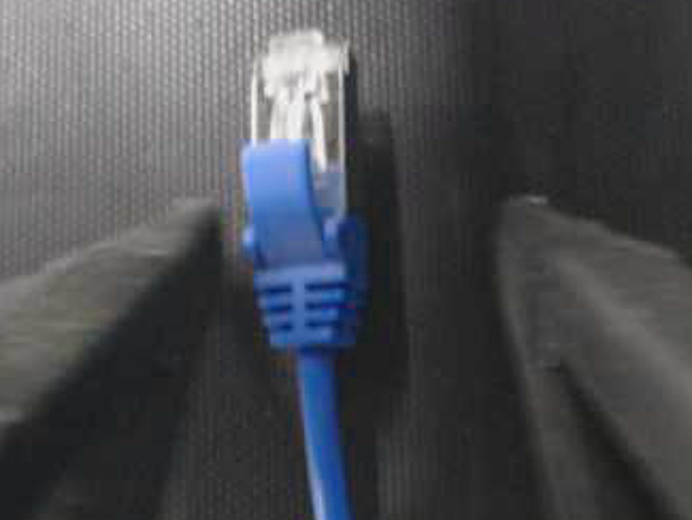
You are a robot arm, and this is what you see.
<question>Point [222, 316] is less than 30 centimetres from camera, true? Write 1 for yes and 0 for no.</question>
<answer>1</answer>
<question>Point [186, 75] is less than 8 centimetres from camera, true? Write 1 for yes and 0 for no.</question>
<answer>0</answer>
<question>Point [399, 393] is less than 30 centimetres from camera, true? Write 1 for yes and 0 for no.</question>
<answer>1</answer>
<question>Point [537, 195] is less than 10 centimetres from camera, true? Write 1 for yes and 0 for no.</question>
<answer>0</answer>
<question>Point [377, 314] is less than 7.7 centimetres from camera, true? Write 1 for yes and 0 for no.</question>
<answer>0</answer>
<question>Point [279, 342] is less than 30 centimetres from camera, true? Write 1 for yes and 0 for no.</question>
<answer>1</answer>
